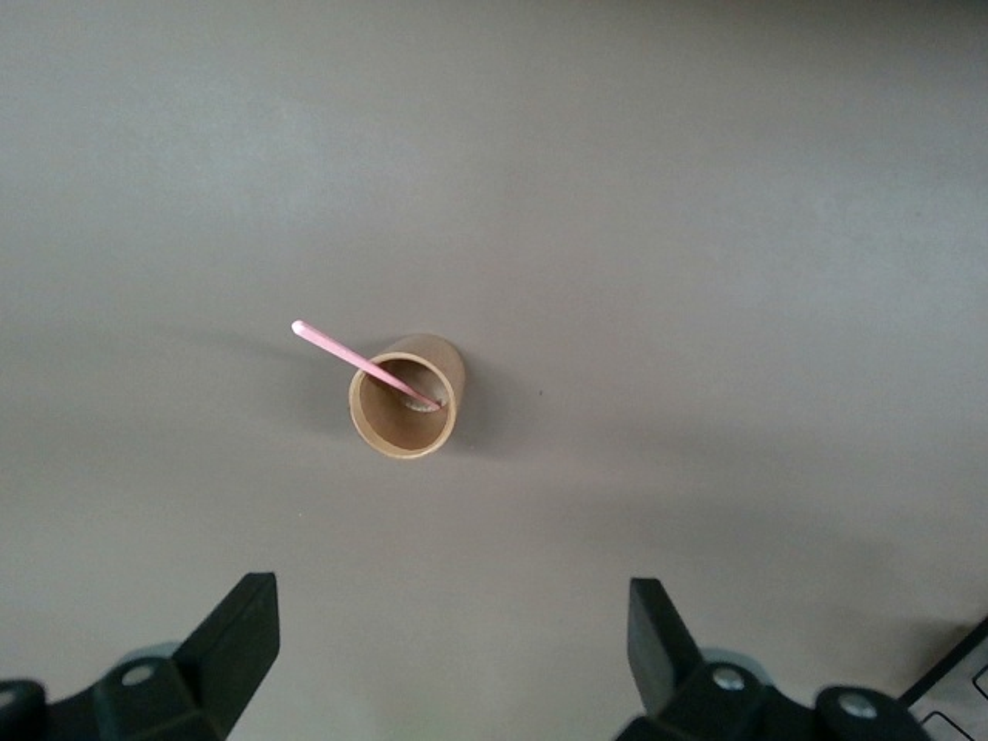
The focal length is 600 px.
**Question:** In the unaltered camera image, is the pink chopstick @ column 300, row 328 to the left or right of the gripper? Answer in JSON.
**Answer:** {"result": "left"}

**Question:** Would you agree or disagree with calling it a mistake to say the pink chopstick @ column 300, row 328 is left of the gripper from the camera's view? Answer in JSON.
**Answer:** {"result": "disagree"}

